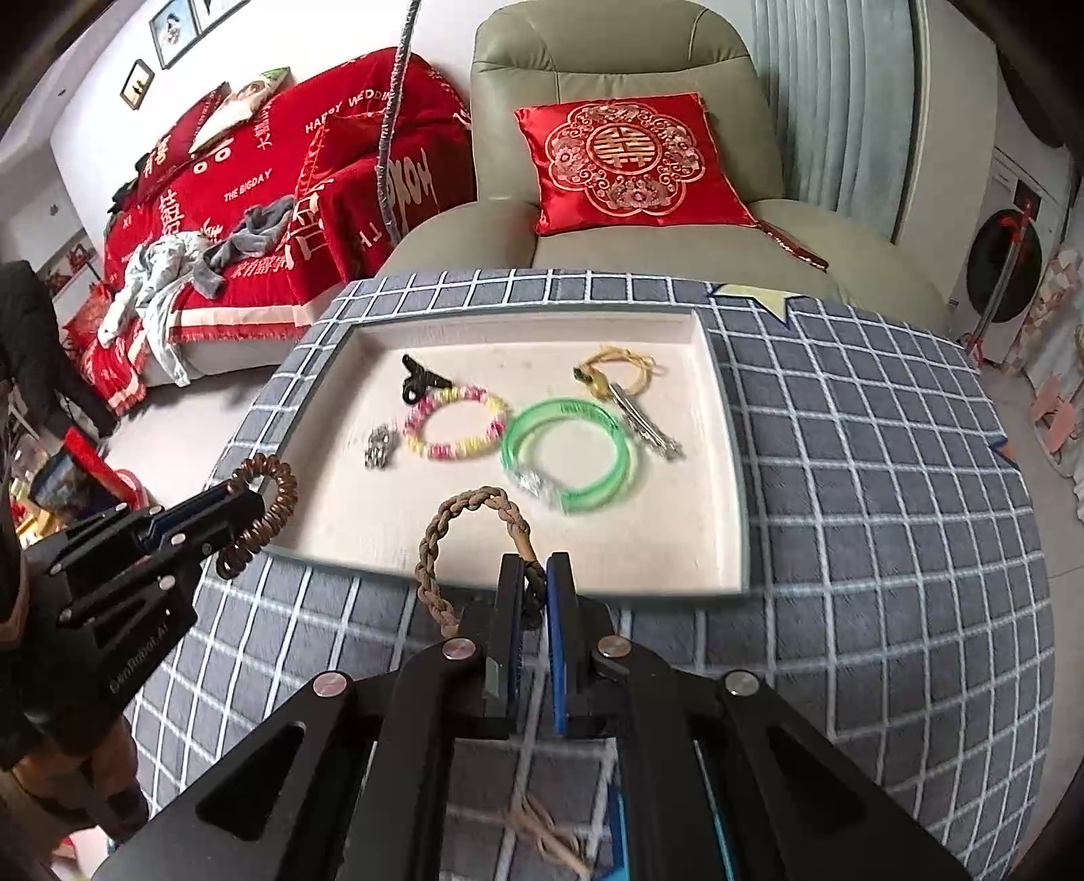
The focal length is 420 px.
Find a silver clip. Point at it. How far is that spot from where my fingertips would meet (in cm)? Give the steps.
Where the fingertips would meet: pixel (534, 577), depth: about 12.9 cm
Silver clip: pixel (641, 426), depth: about 25.5 cm
Ahead = object depth - fingertip depth = 25.5 - 12.9 = 12.6 cm
Right of the fingertips: about 6.9 cm
Down from the fingertips: about -5.9 cm
Straight-line distance = sqrt(ahead^2 + right^2 + down^2) = sqrt(12.6^2 + 6.9^2 + (-5.9)^2) = 15.5 cm
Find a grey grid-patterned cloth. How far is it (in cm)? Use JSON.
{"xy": [874, 549], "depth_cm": 18.7}
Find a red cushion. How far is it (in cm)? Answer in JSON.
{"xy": [618, 160], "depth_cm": 61.6}
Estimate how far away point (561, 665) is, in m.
0.073
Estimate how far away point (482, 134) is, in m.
0.781
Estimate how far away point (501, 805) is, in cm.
14.9
